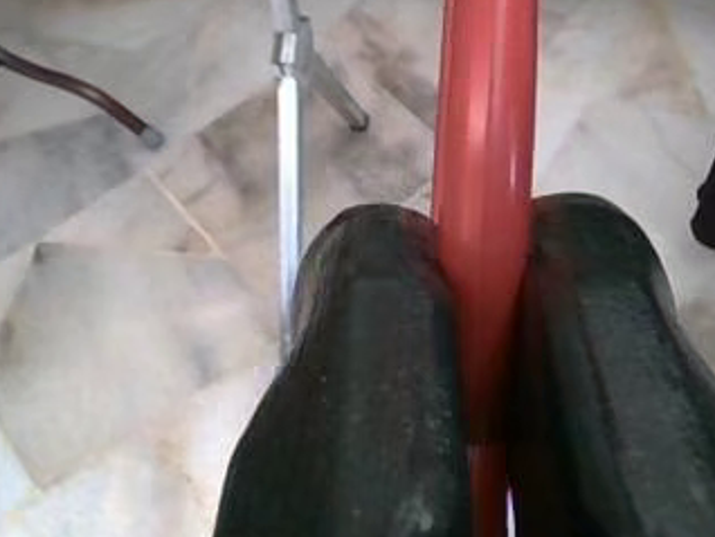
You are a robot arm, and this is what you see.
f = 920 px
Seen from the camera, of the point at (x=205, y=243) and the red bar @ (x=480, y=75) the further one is the point at (x=205, y=243).
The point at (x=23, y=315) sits 108.0 centimeters from the camera.
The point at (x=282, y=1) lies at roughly 83.2 centimeters from the camera.
